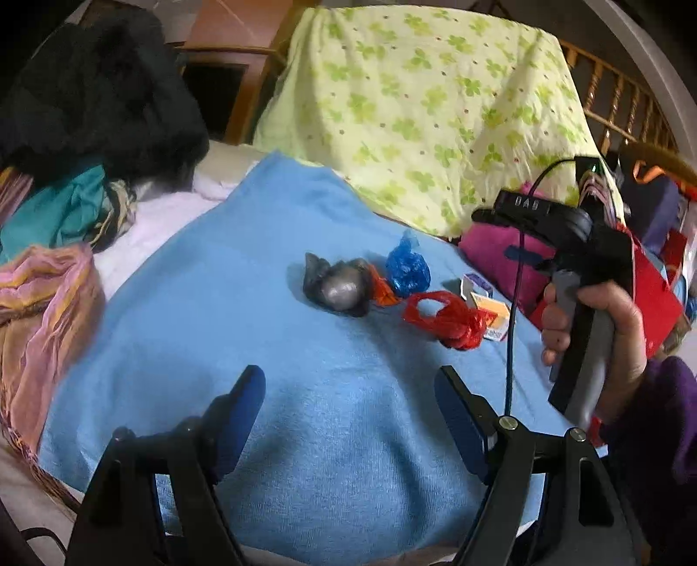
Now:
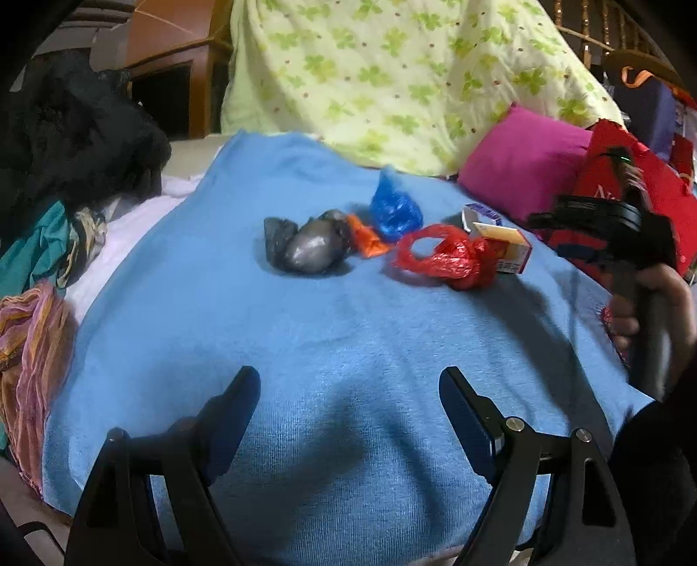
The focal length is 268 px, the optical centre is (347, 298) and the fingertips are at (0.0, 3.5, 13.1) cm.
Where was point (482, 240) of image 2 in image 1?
[476, 310]
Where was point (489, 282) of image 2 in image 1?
[476, 345]
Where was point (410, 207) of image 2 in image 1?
[423, 270]
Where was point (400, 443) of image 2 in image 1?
[398, 456]
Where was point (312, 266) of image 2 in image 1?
[340, 305]
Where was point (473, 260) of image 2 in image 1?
[467, 325]
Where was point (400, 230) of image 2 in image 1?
[410, 287]
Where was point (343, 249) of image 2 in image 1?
[364, 295]
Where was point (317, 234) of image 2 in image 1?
[351, 280]
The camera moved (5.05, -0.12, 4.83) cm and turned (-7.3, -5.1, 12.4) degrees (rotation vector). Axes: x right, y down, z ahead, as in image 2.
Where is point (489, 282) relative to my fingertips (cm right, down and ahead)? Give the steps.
Same point in image 1: (476, 345)
Lens distortion: too large to triangulate
Depth: about 27.1 cm
Right of the camera: about 15.9 cm
Down from the camera: about -1.7 cm
From the fingertips = (right, down, depth) - fingertips = (15.9, -1.7, 27.1) - (0.0, 3.5, 13.1) = (15.9, -5.2, 14.0) cm
Between the fingers? no
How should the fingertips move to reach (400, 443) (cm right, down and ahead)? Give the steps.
Same point in image 1: (398, 456)
Lens distortion: too large to triangulate
Depth: about 15.5 cm
Right of the camera: about 3.5 cm
Down from the camera: about 9.5 cm
From the fingertips = (right, down, depth) - fingertips = (3.5, 9.5, 15.5) - (0.0, 3.5, 13.1) = (3.5, 6.0, 2.4) cm
Between the fingers? no
